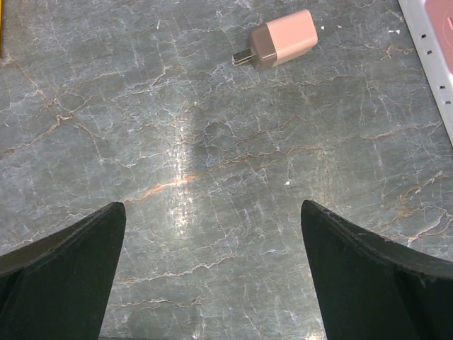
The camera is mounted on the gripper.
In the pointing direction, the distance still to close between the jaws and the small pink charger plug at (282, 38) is 12.7 centimetres.
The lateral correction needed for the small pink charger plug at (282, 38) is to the right.
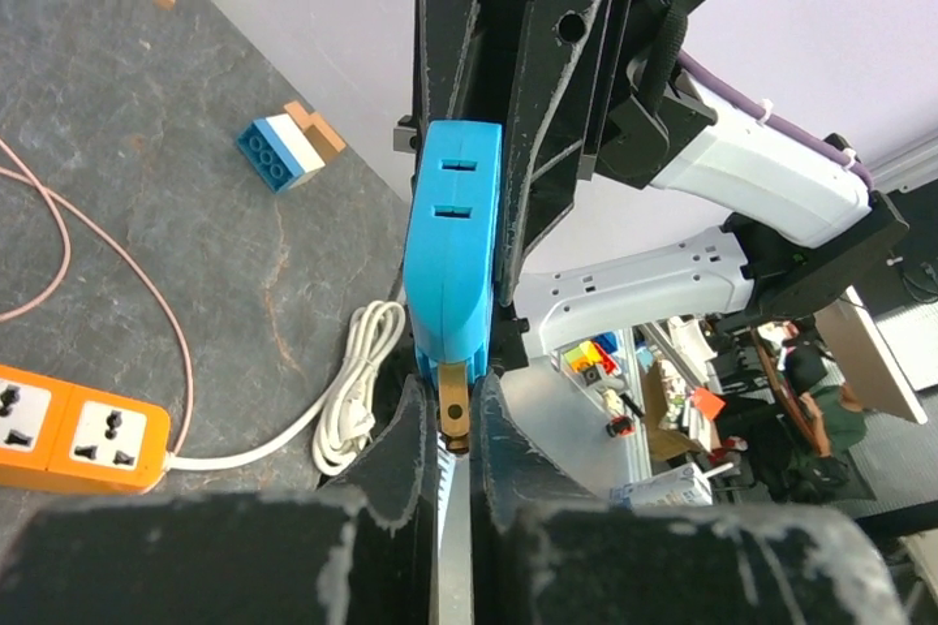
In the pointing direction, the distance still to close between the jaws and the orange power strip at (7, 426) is 5.2 centimetres.
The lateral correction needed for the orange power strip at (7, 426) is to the left.
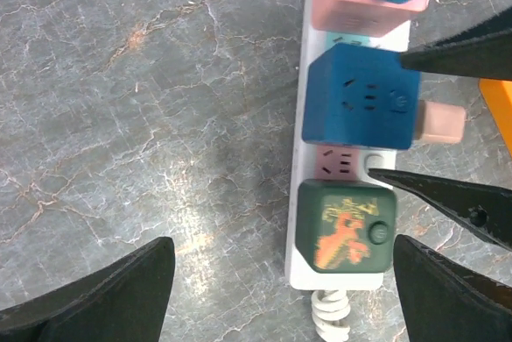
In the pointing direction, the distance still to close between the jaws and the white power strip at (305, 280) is 6.0 centimetres.
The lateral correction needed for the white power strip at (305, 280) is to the right.
